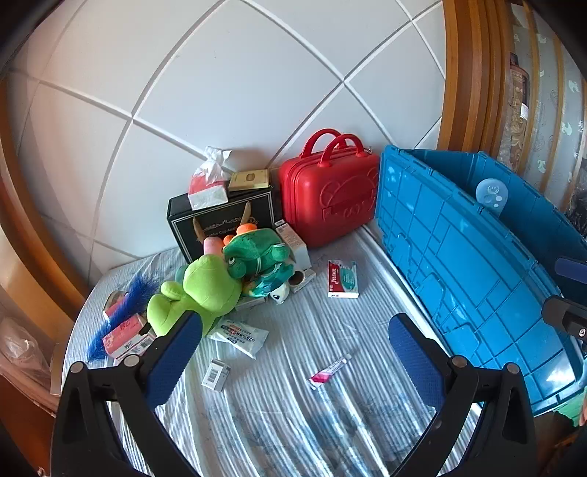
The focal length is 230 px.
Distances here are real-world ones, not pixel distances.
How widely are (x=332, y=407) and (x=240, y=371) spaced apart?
18.7cm

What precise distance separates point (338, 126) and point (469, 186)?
45.8 centimetres

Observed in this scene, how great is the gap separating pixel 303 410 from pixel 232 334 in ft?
0.671

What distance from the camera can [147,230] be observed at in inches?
23.89

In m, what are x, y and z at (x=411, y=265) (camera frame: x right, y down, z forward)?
(0.241, 0.036, 0.413)

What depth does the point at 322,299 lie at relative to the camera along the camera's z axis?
0.505m

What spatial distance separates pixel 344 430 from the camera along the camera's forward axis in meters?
0.286

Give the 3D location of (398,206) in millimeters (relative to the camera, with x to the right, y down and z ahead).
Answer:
(214, -84, 418)

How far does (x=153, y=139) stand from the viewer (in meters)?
0.455

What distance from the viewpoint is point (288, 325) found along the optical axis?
46.1 centimetres

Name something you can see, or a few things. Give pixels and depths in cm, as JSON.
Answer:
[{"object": "black box", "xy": [220, 220], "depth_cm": 53.7}, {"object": "small barcode box", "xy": [217, 374], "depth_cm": 35.1}, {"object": "lime plush", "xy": [206, 286], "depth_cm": 37.0}, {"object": "blue crate", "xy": [459, 275], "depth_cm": 28.0}, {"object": "pink box", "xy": [125, 330], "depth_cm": 35.0}, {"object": "pink tube", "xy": [328, 371], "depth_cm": 37.1}]

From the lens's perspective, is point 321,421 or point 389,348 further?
point 389,348

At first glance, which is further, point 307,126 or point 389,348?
point 307,126

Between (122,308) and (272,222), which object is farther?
(272,222)

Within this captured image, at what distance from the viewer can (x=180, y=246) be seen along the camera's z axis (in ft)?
1.766

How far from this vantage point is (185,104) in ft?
1.416

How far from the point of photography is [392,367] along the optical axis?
1.208 ft

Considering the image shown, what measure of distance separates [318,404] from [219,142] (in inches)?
25.27
